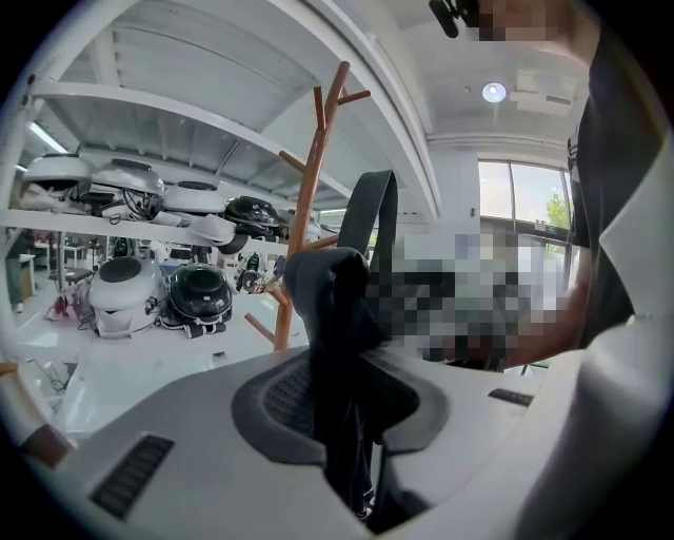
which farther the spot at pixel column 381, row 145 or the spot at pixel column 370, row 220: the spot at pixel column 381, row 145
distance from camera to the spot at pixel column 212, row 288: 2.1 feet
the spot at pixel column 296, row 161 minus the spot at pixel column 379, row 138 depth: -3.5 feet
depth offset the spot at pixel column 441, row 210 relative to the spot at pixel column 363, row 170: 4.2 feet
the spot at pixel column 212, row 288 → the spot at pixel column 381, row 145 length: 6.6 feet
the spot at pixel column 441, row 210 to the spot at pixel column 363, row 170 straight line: 9.0 feet
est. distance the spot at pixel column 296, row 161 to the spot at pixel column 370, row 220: 1.1 feet
